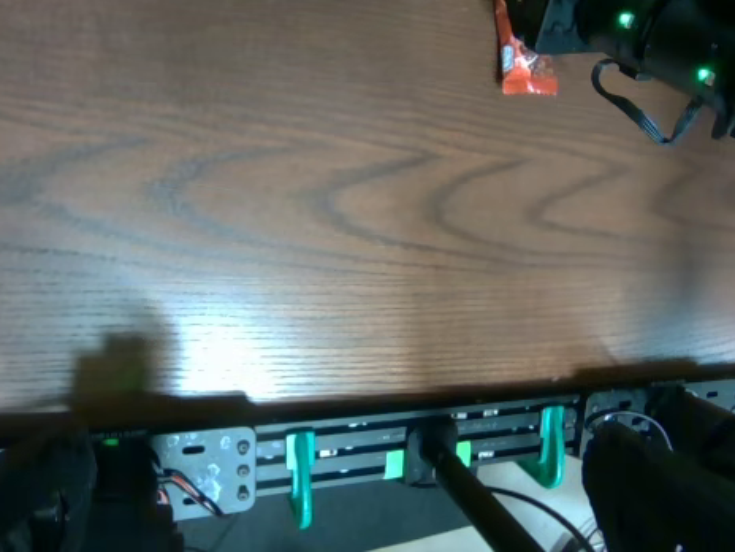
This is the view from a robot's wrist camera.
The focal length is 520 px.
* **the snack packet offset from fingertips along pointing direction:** 36.5 cm
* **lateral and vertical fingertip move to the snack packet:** right: 15.0 cm, up: 3.6 cm
